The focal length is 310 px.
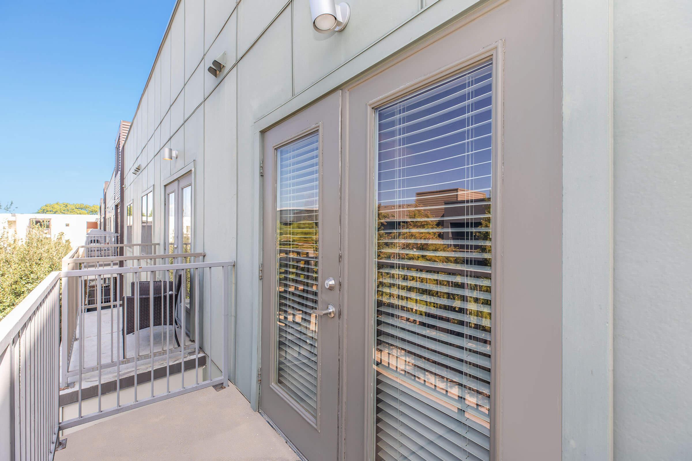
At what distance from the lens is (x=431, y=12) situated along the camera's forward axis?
116 cm

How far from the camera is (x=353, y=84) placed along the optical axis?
1606 mm

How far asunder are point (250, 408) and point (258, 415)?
134 millimetres

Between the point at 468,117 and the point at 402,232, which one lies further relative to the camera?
the point at 402,232

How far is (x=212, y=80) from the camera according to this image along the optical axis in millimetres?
3363

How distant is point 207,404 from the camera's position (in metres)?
2.51

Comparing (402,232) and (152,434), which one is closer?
(402,232)

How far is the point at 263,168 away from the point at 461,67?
1.68m

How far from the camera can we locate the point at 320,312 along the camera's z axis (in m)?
1.75

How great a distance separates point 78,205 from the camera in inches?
1982

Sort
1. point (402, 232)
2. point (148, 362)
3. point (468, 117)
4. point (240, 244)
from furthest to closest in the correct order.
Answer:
point (148, 362)
point (240, 244)
point (402, 232)
point (468, 117)

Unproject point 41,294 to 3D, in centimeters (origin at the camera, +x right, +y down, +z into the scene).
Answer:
(-143, 30, 144)

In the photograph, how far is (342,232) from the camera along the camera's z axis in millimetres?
1651

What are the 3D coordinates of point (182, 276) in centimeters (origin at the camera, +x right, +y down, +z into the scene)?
(-162, 46, 303)

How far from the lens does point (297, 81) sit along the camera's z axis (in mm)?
2016

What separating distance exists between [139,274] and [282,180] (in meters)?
1.45

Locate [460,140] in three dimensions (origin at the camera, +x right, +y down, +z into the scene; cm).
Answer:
(43, -34, 115)

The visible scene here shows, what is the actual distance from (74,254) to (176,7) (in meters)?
3.76

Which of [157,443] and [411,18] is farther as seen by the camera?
[157,443]

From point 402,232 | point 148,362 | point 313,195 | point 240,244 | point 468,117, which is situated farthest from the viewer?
point 148,362

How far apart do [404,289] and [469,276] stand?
0.31 metres

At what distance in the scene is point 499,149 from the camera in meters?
1.01

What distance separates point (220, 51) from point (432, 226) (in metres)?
3.11
